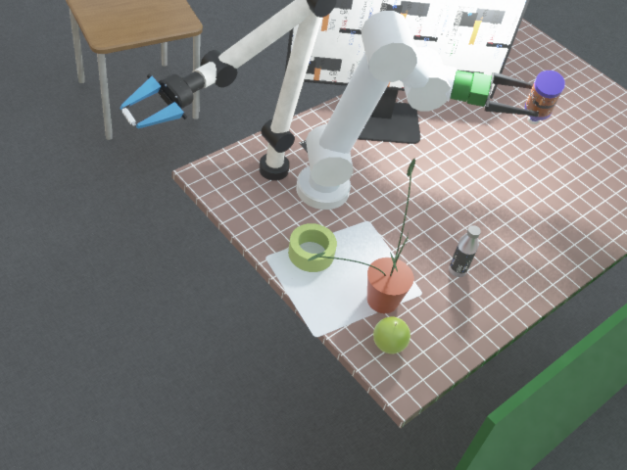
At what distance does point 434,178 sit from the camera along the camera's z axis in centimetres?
218.2

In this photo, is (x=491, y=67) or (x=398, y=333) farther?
(x=491, y=67)

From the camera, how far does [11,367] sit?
2553mm

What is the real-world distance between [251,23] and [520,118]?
190.5 cm

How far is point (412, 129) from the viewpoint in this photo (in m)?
2.287

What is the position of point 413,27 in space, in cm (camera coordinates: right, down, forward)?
(26.0, -53.6, 205.5)

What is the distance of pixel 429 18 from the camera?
203.3cm

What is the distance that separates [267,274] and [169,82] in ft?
1.648

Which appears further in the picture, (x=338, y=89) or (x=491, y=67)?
(x=338, y=89)

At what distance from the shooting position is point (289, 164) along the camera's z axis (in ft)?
6.902

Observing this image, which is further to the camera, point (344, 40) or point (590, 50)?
point (590, 50)

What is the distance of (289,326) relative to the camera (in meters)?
2.784

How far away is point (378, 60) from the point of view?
1.713 metres

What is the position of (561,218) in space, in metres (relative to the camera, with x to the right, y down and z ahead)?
(0.670, -0.044, 2.141)

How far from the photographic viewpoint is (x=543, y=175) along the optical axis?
2.243 meters

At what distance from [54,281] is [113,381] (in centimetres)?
46.2

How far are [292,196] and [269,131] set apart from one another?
0.183 metres

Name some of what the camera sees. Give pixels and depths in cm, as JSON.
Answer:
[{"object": "bottle", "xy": [545, 95], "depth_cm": 185.4}]
